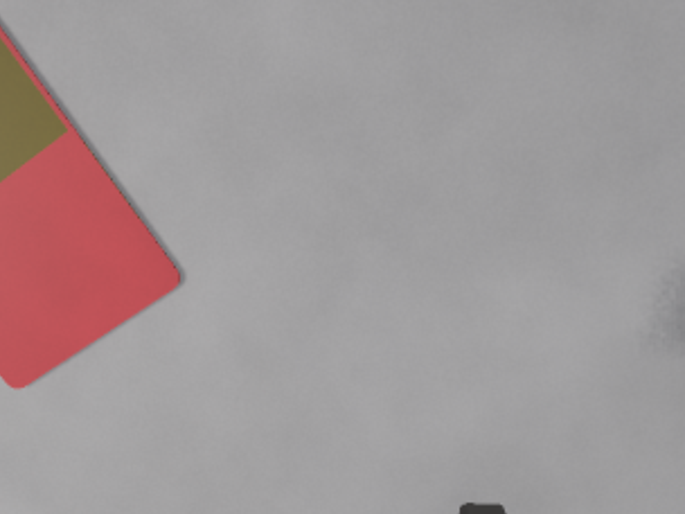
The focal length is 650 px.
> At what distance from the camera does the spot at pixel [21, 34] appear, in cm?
13.6 cm
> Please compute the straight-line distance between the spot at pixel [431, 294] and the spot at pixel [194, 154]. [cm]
6.2 cm
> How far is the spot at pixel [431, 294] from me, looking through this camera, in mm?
152 mm
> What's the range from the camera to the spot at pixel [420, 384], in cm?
15.8 cm
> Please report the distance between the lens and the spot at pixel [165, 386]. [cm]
15.7 cm
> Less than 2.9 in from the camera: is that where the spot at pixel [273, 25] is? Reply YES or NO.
NO
